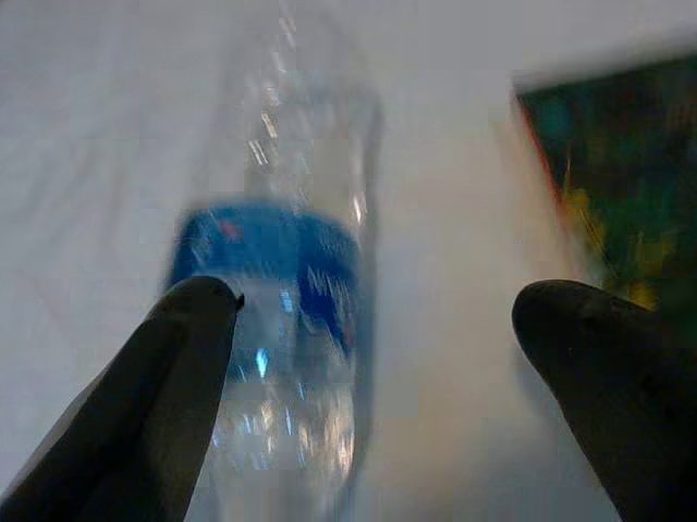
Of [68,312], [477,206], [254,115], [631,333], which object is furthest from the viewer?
[254,115]

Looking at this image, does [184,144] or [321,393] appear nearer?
[321,393]

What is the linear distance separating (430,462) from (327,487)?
0.03 meters

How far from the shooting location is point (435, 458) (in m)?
0.12

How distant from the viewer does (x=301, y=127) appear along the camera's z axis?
22.3cm

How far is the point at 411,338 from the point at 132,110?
244 millimetres

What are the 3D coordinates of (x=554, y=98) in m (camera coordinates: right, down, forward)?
(0.080, -0.061, 0.171)

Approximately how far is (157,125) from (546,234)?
0.23 meters

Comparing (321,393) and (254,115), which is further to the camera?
(254,115)

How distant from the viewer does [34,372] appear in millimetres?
186

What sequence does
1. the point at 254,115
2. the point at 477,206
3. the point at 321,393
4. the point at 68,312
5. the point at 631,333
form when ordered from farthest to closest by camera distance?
1. the point at 254,115
2. the point at 68,312
3. the point at 477,206
4. the point at 321,393
5. the point at 631,333

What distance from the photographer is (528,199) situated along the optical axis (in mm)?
162

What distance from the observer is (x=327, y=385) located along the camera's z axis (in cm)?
13.6

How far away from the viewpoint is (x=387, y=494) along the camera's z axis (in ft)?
0.41

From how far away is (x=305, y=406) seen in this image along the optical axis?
135mm

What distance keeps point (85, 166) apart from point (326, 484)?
234 millimetres

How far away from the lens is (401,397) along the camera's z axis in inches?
5.38

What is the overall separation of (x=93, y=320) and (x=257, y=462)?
0.354 feet

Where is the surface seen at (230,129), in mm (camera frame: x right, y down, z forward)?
(-63, -68, 240)

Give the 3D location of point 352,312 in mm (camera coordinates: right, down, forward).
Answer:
(1, 18, 142)

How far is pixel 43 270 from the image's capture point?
0.22 m

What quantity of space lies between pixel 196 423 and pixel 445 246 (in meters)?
0.11

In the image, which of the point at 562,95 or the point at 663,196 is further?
the point at 562,95
